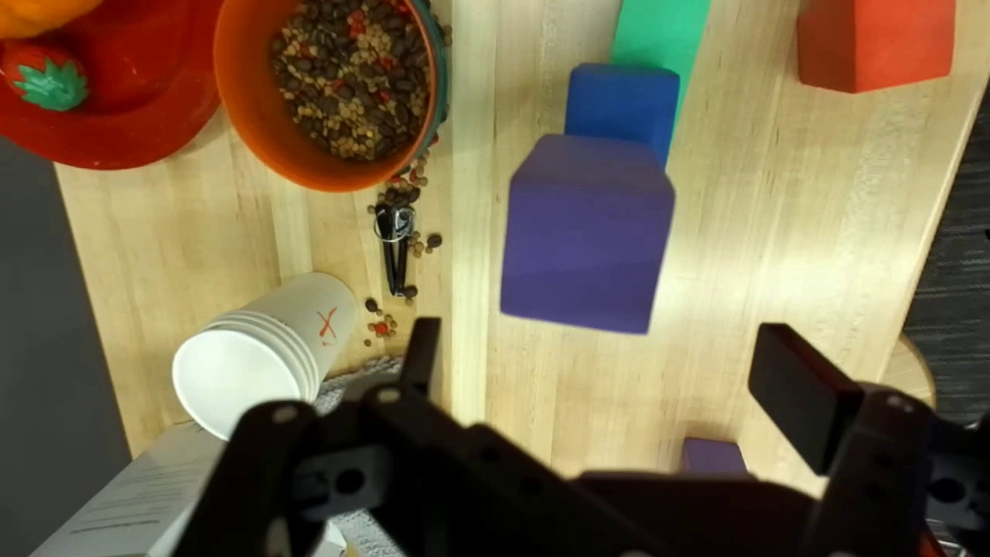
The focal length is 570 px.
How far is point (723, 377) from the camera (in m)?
0.389
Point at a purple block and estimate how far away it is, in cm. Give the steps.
Position in the image: (709, 457)
Edges: (681, 455), (742, 458)
Span in pixels = sqrt((742 - 681)^2 + (458 - 455)^2) = 61 px
Real span ≈ 4.1 cm
Distance from the camera = focal length * real span / span in pixels = 570 * 4.1 / 61 = 38.3 cm
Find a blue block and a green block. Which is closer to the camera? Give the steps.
Blue block: pixel (620, 97), depth ≈ 19.0 cm
Green block: pixel (661, 24), depth ≈ 24.5 cm
Depths: 19.0 < 24.5
Closer to the camera: blue block
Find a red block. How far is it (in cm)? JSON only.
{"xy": [875, 43], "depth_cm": 23.5}
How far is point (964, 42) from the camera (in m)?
0.292
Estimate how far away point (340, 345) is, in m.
0.388
